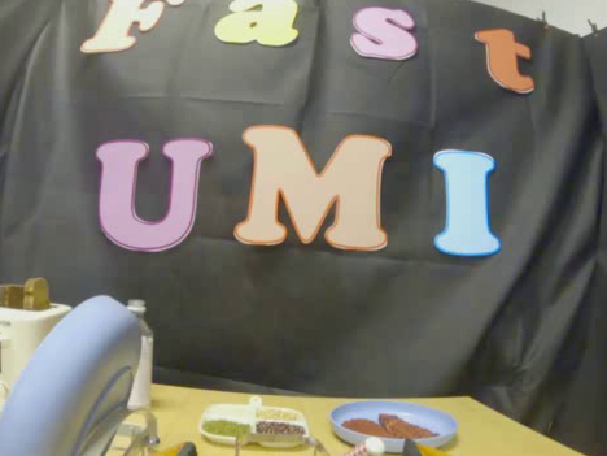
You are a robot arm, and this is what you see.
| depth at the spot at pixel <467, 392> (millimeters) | 933 |
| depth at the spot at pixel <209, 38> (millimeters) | 1112 |
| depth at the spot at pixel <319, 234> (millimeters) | 1034 |
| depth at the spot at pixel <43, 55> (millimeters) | 1003 |
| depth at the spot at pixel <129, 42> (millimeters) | 1083 |
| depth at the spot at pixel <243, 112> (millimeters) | 1074 |
